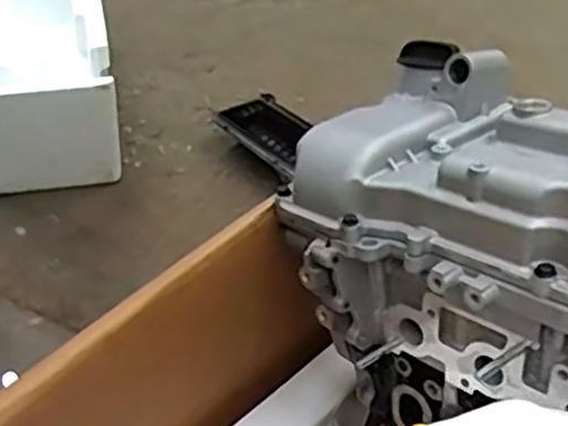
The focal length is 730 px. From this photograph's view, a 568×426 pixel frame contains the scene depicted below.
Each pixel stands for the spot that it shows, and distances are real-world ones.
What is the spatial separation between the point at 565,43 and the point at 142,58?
0.968m

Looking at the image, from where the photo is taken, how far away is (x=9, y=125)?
1221 millimetres

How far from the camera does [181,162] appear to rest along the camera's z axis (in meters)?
1.453

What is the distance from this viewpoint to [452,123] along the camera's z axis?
636mm

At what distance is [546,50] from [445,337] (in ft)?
4.437

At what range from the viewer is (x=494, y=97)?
2.126 feet

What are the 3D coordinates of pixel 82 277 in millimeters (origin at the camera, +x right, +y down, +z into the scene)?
(-354, 113, 1236)

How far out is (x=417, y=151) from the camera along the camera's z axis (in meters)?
0.612

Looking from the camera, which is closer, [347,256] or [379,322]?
[347,256]

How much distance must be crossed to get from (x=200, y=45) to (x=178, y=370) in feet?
4.176

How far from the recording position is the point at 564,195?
487 mm

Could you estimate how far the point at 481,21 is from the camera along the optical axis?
6.191 feet

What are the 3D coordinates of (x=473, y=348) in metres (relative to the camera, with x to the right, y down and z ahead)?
(0.146, 0.107, 0.578)

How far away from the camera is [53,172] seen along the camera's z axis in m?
1.305

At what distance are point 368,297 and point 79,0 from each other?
41.52 inches

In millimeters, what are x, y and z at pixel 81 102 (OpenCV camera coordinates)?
(-351, -188, 1252)

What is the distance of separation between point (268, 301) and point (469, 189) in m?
0.242

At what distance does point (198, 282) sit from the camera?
599 millimetres

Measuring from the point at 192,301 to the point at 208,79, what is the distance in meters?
1.170
